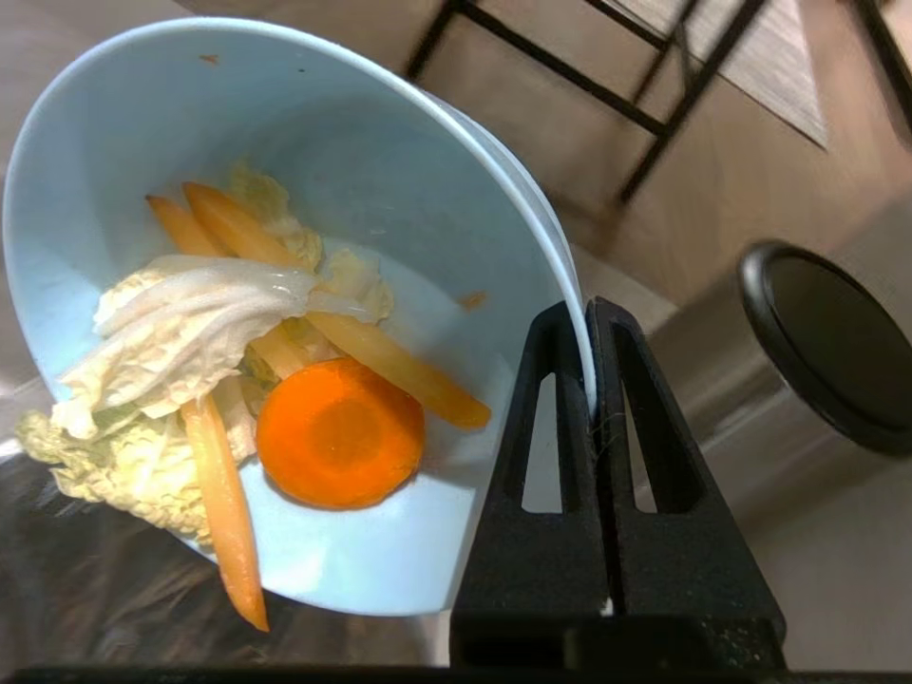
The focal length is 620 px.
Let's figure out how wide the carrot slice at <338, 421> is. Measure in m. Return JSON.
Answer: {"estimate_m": 0.044}
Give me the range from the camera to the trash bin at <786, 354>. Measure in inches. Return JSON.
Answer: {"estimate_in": 17.0}
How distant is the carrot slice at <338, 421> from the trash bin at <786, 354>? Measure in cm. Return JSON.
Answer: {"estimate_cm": 35.0}
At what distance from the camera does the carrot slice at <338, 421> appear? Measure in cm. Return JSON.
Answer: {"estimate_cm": 16.5}
